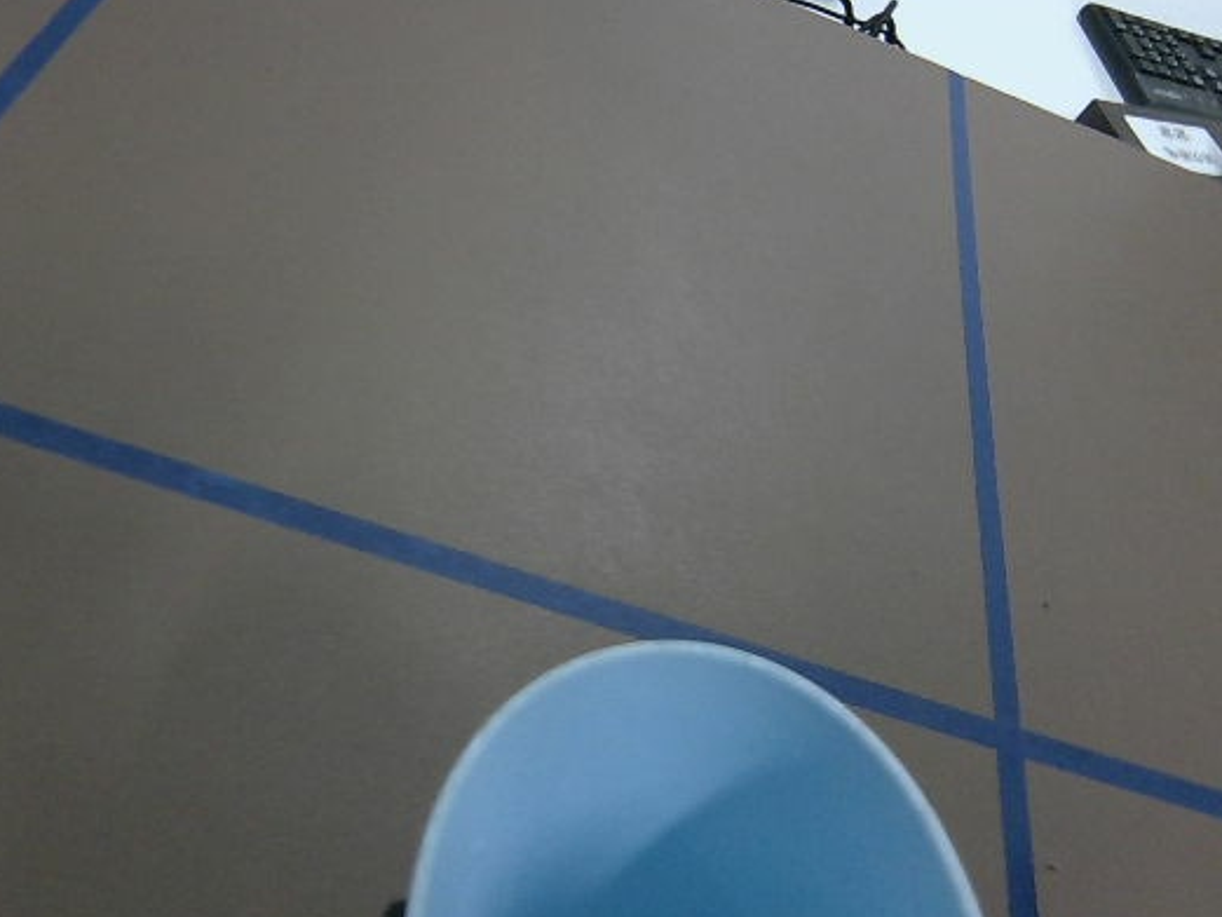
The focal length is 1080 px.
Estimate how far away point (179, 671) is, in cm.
28.6
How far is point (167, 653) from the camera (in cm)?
28.8
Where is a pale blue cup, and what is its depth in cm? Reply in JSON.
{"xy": [669, 784], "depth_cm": 16.8}
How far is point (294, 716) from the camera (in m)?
0.29
